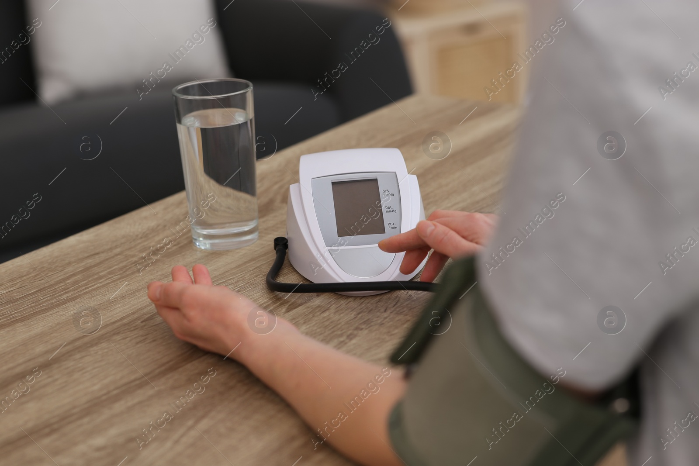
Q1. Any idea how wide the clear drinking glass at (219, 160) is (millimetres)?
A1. Close to 60 millimetres.

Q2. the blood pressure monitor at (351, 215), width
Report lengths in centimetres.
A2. About 12.2 centimetres across.

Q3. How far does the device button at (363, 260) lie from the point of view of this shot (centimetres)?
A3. Maybe 76.3 centimetres.

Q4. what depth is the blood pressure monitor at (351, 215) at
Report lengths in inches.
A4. Somewhere near 30.9 inches.

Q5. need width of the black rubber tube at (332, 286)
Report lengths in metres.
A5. I'd estimate 0.007 metres.

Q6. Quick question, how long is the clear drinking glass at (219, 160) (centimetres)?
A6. around 14.1 centimetres

